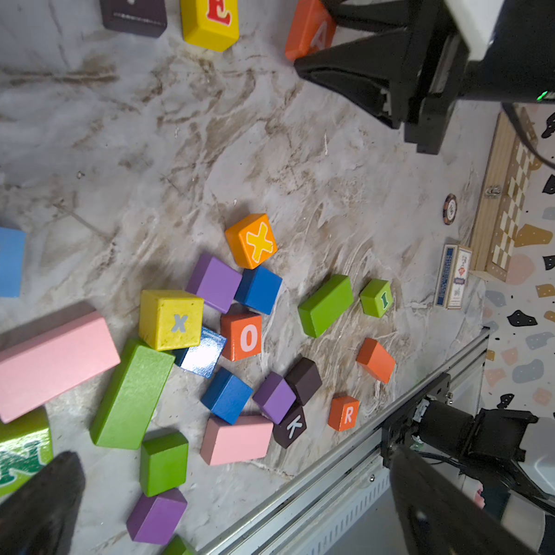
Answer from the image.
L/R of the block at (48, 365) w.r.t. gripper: left
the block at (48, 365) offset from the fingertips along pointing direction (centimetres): 6.4
